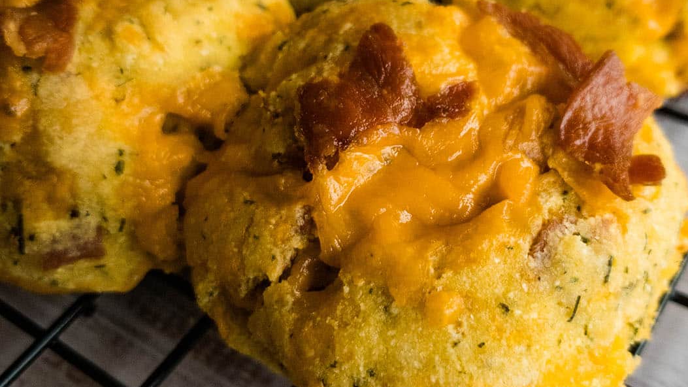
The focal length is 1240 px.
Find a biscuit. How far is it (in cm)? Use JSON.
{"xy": [440, 223], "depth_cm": 15.7}
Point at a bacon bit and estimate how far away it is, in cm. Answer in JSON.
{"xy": [370, 98], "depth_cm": 16.2}
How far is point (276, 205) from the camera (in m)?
0.163
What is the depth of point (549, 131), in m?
0.162
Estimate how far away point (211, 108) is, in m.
0.176
